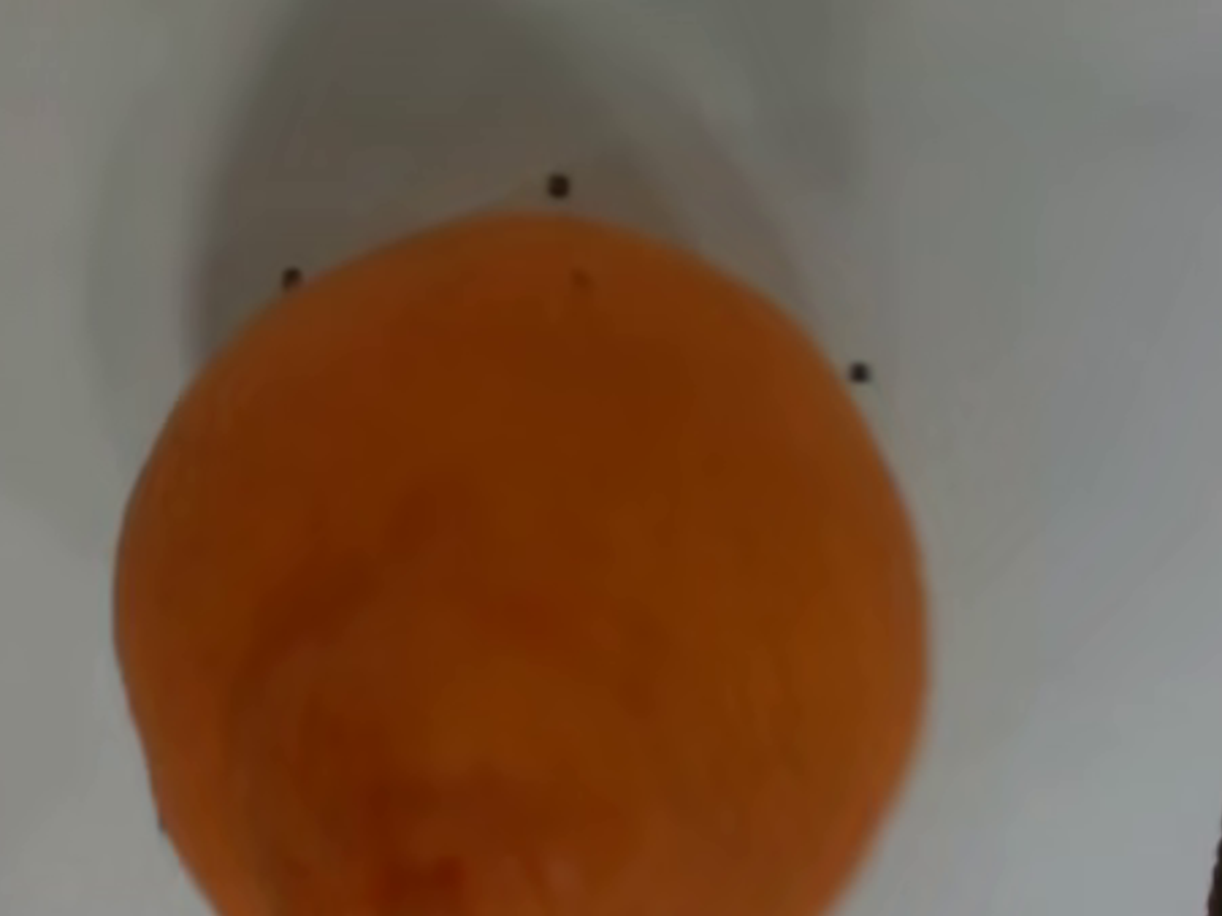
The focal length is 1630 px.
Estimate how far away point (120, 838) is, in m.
0.218
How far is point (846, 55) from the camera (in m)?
0.184
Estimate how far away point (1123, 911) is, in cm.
21.2
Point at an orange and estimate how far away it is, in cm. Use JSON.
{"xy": [521, 600], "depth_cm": 13.5}
